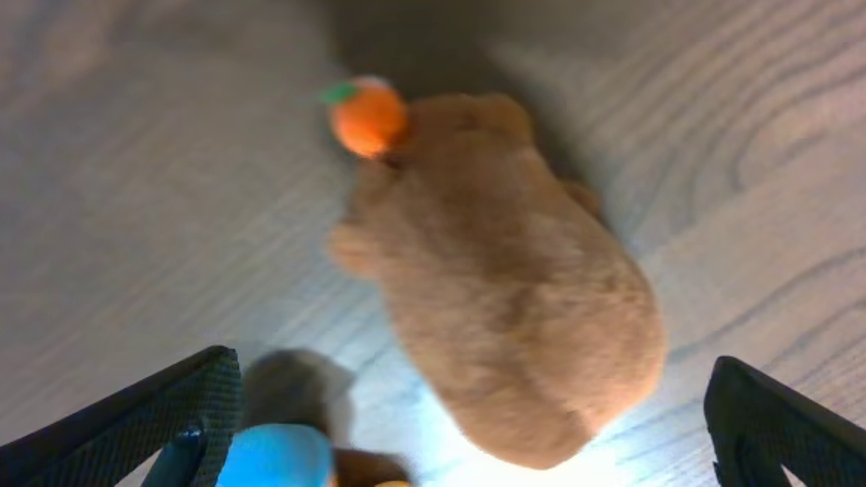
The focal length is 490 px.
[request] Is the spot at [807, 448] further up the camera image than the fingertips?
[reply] No.
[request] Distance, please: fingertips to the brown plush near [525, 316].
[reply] 2.8 cm.
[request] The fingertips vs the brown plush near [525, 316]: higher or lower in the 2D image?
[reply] Lower.
